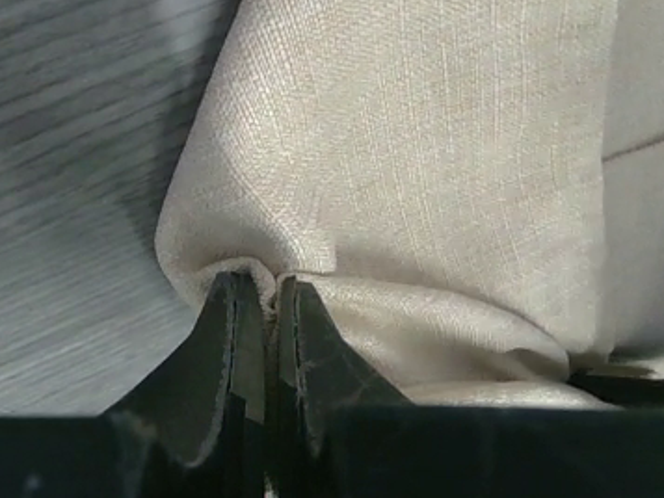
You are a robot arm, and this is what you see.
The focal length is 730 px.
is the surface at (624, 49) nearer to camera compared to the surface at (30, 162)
no
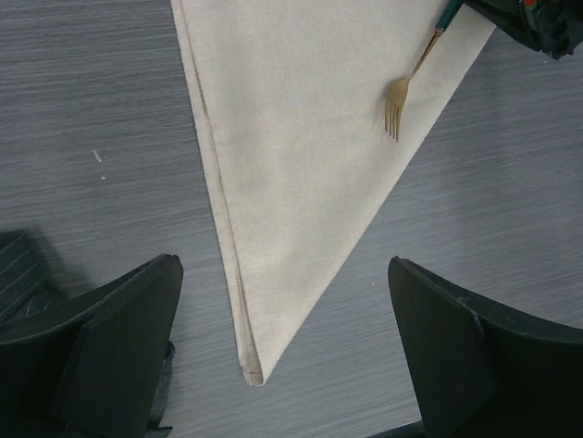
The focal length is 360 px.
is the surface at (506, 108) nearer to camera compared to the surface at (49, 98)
no
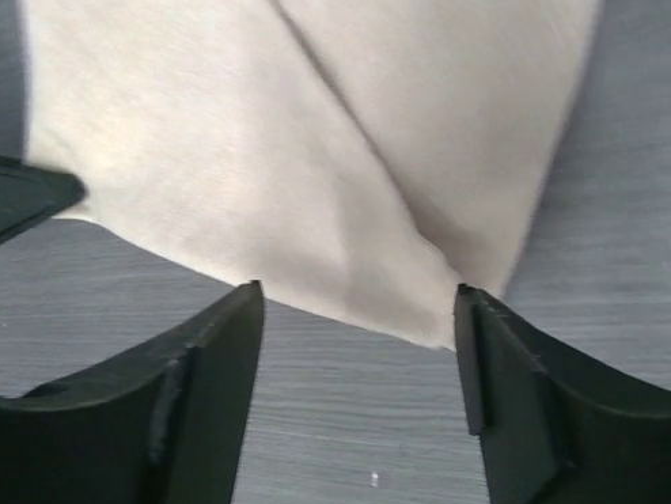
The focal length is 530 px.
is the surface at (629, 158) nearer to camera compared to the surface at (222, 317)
no
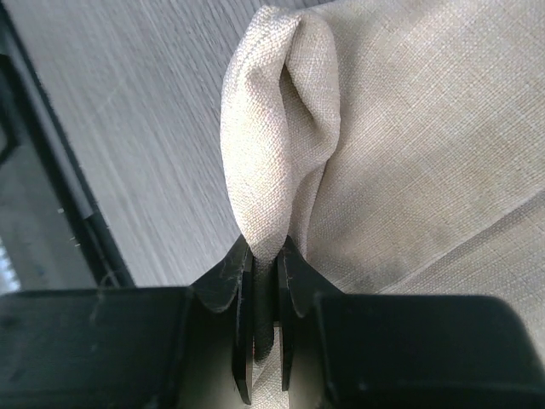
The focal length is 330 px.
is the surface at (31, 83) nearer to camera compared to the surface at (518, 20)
no
